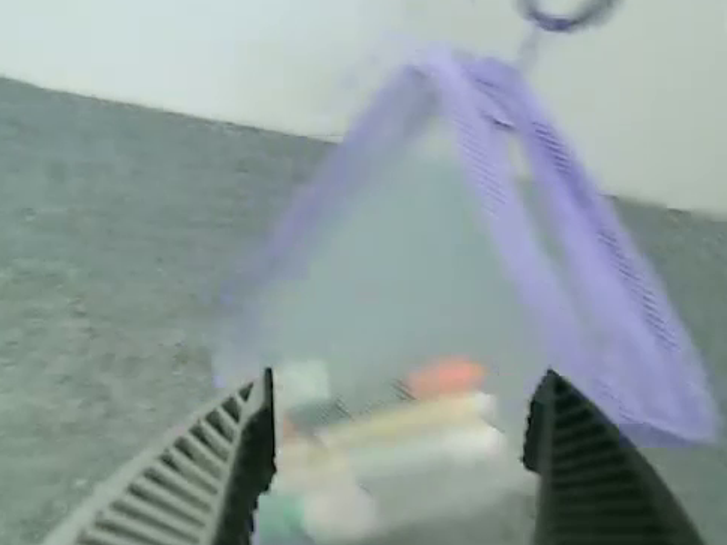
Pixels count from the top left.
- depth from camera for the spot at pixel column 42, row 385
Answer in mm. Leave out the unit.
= 348
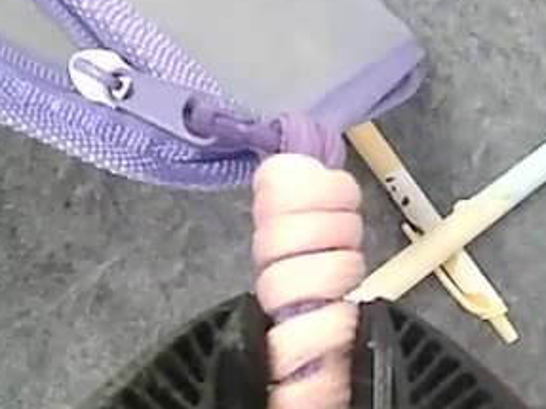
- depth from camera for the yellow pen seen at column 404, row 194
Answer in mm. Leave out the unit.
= 324
